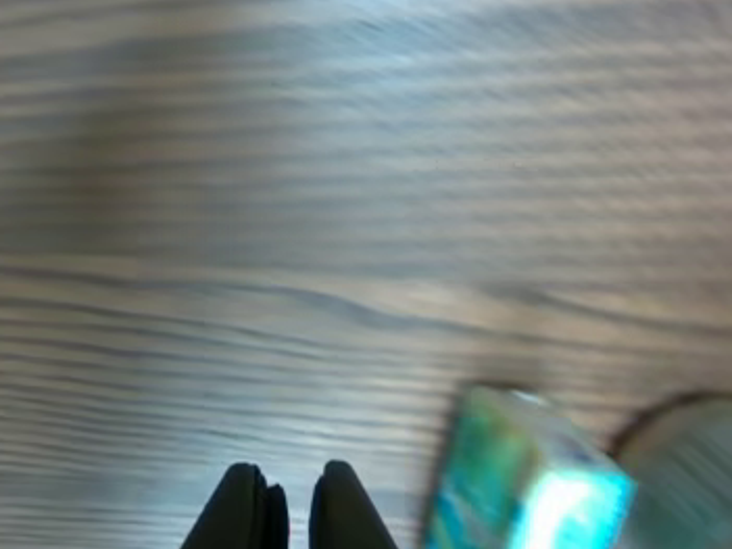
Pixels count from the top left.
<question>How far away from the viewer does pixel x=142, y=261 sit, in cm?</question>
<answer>About 19.2 cm from the camera.</answer>
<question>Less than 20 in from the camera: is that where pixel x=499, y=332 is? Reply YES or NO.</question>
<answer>YES.</answer>
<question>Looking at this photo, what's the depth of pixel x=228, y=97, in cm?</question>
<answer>Its depth is about 18.3 cm.</answer>
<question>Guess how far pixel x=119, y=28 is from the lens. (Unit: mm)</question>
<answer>Around 172 mm.</answer>
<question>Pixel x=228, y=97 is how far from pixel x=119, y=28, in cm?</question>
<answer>I'd say 3.4 cm.</answer>
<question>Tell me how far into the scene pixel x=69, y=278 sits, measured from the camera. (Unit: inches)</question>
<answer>Approximately 7.5 in.</answer>
